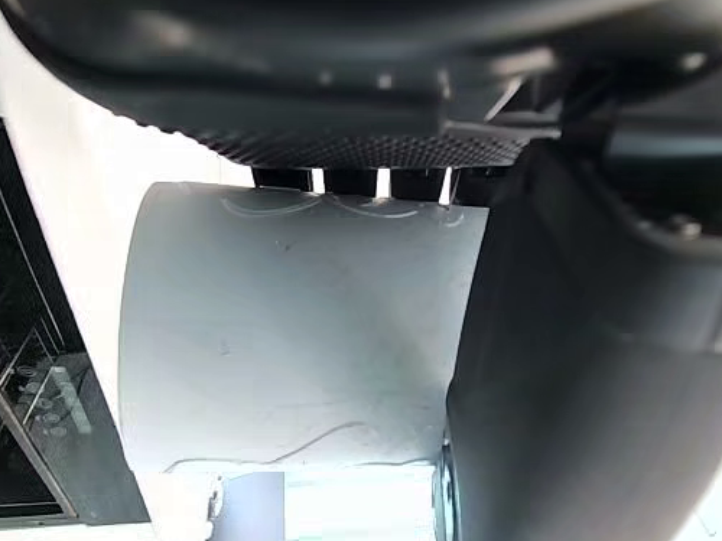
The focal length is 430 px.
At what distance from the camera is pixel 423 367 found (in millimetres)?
81

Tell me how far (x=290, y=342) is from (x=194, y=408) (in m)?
0.022

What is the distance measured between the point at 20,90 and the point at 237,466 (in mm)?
258

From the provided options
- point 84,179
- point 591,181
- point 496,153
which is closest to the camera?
point 591,181

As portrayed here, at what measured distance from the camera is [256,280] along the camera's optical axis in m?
0.084

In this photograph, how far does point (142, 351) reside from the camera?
8.1cm

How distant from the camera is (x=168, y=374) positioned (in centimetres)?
8.1

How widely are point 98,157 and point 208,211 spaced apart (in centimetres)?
23.1

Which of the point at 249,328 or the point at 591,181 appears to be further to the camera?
the point at 249,328

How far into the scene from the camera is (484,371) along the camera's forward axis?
62 millimetres

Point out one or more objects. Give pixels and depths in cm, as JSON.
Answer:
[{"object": "cup", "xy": [288, 335], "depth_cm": 8.2}]

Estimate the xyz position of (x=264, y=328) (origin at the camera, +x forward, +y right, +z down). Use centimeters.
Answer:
(8.2, -1.8, 1.1)

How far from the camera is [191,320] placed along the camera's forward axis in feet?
0.268

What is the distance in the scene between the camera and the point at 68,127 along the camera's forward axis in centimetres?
25.6

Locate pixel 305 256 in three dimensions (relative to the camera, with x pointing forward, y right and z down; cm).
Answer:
(8.6, -1.1, -0.3)

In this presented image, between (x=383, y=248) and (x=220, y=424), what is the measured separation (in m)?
0.046

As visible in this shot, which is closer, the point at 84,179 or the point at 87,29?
the point at 87,29

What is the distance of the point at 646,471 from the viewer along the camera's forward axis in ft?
0.148
